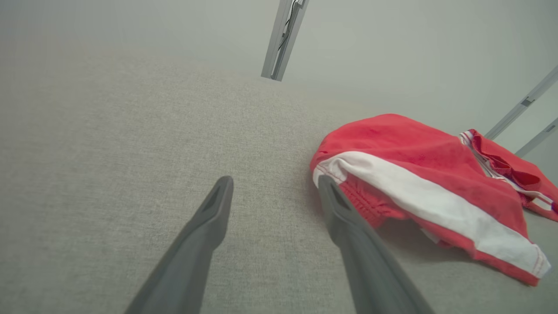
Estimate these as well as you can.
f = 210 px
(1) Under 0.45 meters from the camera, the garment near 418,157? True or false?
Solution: True
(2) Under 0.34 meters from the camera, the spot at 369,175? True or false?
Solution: True
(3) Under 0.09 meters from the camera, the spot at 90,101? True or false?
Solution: False
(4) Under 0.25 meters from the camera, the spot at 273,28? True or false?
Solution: False
